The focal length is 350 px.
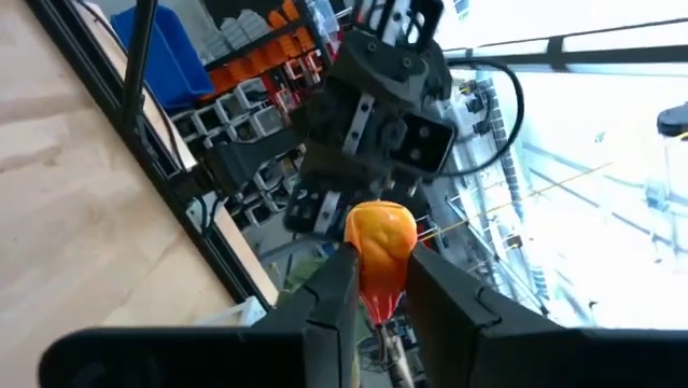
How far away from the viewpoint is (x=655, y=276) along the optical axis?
3.055 m

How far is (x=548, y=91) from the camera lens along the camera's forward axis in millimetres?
3330

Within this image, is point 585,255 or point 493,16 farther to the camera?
point 585,255

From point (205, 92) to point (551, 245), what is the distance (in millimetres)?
4153

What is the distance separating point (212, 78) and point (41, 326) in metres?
2.529

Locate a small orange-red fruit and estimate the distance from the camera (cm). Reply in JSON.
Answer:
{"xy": [378, 250], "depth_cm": 10.0}

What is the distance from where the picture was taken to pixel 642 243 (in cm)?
309.5

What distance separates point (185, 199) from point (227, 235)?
6.41 inches

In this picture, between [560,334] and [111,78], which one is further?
[111,78]

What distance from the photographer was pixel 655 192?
2703 millimetres

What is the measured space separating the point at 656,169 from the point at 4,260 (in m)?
3.515

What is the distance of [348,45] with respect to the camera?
8.27 inches

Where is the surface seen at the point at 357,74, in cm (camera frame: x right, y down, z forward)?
(0.8, -7.2, 21.2)

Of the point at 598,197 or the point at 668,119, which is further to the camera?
the point at 598,197

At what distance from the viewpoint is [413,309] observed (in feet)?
0.298

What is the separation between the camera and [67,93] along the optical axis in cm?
49.3

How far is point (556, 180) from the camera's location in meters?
3.828

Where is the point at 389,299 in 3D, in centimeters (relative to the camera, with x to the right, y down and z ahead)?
(1.3, 3.1, 10.2)
